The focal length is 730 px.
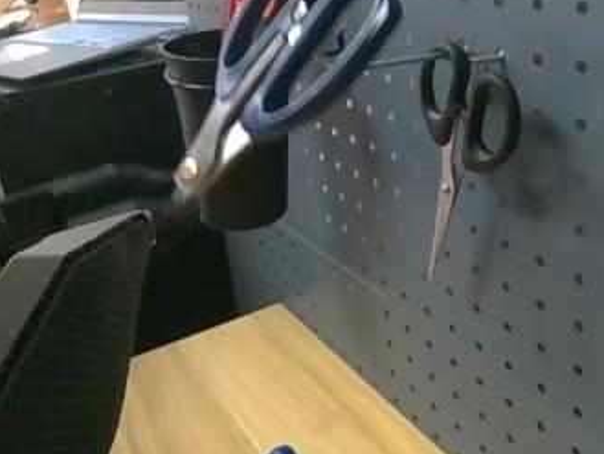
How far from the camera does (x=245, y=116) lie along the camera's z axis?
26.0cm

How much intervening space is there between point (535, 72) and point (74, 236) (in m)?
0.248

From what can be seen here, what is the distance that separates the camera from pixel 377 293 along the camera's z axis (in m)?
0.504

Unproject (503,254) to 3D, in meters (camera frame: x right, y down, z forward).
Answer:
(0.100, 0.013, 0.359)

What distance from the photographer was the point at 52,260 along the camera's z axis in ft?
0.276

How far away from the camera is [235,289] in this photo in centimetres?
80.8

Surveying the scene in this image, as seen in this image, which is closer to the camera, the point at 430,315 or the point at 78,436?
the point at 78,436

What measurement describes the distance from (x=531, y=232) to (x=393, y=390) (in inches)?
8.97

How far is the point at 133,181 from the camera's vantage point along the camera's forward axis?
282 mm

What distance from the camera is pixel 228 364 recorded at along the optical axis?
0.617 meters

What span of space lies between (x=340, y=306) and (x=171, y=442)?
0.157 meters

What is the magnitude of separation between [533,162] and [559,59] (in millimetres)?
51

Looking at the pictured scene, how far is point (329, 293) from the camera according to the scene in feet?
1.923

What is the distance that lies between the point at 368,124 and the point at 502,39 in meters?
0.144

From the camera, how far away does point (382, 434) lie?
0.510 metres

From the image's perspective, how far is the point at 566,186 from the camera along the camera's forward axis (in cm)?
30.3

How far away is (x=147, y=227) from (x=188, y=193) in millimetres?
175

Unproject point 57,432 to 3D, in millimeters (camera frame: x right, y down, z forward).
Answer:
(-25, 21, 77)

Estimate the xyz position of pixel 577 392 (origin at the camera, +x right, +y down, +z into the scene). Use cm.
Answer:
(13.0, 7.8, 34.2)
